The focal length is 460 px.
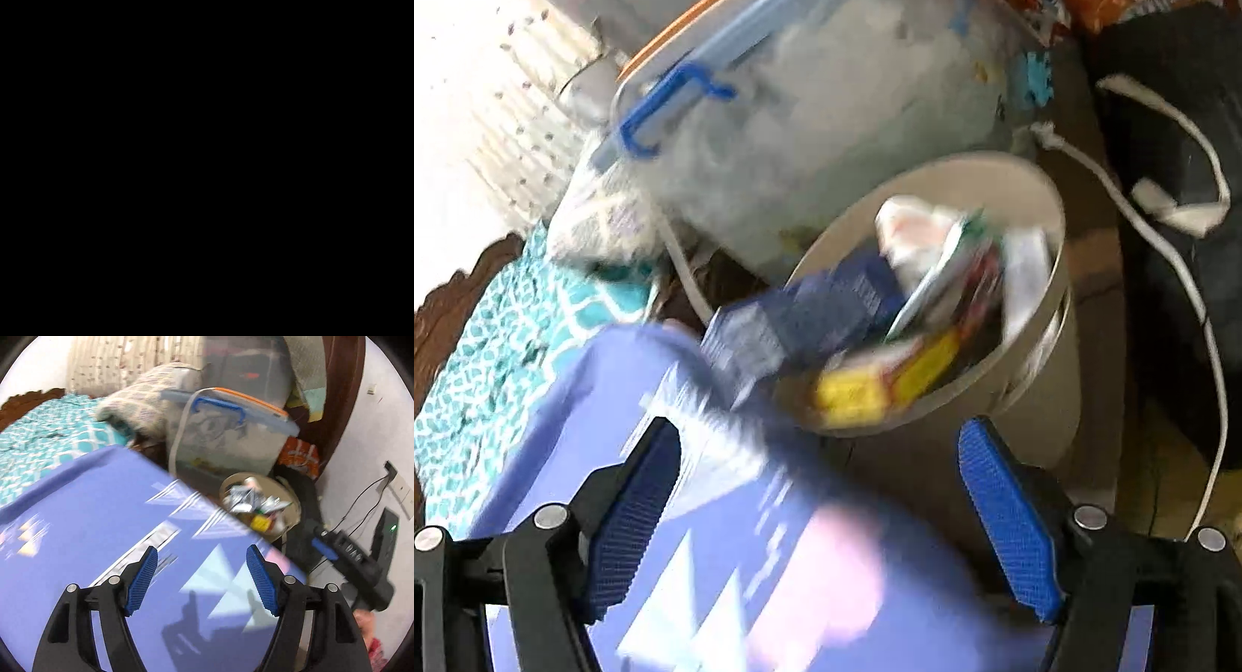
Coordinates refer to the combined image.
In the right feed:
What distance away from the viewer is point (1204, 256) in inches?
13.17

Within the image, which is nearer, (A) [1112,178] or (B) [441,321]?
(A) [1112,178]

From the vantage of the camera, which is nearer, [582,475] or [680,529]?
[680,529]

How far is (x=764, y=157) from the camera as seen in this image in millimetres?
431

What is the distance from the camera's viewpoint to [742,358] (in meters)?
0.24

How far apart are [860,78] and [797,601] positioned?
360 mm

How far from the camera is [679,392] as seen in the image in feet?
1.11

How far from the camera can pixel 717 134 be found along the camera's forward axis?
418 mm

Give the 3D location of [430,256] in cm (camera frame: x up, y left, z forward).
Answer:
(39.1, 211.6, 174.9)

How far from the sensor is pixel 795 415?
24.6 centimetres

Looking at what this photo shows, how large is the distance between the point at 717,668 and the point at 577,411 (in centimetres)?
45.6

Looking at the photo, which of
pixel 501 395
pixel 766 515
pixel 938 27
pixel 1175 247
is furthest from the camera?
pixel 501 395

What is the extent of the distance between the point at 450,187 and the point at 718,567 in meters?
2.78

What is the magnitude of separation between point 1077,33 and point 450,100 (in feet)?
8.17

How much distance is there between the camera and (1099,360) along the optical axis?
36.7 centimetres

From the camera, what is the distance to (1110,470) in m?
0.31

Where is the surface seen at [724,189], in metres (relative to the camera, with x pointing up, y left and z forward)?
(0.164, 0.116, 0.490)
